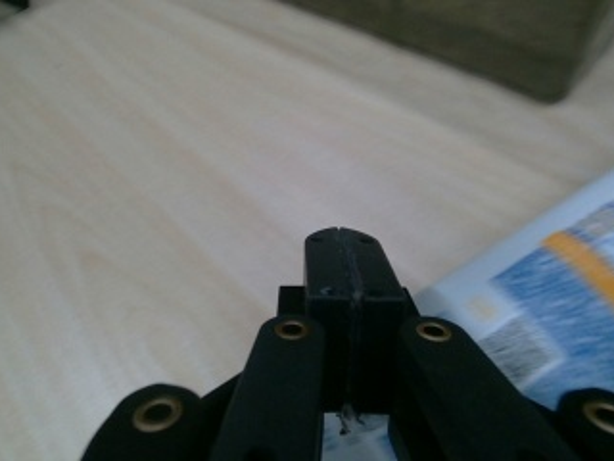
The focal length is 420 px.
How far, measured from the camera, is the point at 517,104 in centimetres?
18.6

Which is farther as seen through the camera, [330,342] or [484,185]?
[484,185]

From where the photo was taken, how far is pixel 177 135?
0.682 feet

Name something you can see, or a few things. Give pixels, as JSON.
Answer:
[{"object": "bottle", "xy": [595, 289]}]

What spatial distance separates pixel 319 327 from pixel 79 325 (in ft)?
0.416

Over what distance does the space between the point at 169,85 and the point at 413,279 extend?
0.172 metres

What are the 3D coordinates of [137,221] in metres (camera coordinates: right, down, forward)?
(-0.075, -0.004, 0.182)

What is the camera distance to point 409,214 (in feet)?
0.539

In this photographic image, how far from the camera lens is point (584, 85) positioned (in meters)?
0.187

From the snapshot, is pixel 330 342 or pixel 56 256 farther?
pixel 56 256

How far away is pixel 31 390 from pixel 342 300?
135mm

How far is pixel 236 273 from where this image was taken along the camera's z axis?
0.528 feet

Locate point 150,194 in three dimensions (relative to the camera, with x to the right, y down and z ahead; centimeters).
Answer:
(-7.2, -1.6, 18.9)

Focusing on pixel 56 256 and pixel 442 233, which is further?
pixel 56 256

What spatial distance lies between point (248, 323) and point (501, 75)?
15.3cm

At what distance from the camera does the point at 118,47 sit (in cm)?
26.0

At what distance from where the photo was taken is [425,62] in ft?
0.688

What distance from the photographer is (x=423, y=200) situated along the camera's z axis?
0.547 feet
